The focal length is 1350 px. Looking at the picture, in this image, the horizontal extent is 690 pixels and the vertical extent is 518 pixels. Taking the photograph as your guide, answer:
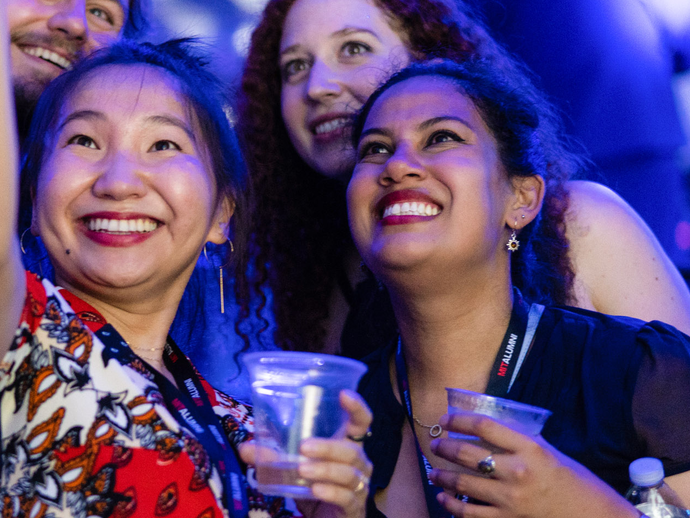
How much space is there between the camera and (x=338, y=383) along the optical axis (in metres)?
1.64

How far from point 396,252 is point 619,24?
2240 mm

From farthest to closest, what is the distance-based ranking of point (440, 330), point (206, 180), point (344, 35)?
point (344, 35) > point (440, 330) > point (206, 180)

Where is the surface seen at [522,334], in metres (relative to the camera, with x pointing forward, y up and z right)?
(2.17, -0.12, 0.28)

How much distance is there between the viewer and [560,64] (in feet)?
13.3

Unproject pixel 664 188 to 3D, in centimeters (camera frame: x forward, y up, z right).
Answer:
(411, 21, 94)

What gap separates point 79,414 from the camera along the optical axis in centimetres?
157

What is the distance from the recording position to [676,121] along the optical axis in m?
4.19

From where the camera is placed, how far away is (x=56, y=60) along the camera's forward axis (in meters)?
2.36

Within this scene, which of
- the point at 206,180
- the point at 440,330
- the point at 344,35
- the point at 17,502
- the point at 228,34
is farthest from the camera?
the point at 228,34

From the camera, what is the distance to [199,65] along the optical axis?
6.72ft

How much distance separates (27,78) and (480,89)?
785mm

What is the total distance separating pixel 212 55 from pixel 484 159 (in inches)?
18.6

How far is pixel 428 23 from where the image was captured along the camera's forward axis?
285 cm

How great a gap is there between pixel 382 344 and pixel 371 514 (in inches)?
20.7

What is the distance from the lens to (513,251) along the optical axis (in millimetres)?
2413

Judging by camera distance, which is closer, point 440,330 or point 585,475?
point 585,475

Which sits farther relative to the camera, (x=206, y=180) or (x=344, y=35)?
(x=344, y=35)

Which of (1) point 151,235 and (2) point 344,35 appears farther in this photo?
(2) point 344,35

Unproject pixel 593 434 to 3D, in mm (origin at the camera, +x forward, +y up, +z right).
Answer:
(2057, -259, 365)

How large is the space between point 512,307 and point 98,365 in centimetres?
84

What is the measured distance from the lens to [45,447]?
156cm

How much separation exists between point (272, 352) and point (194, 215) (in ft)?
0.73
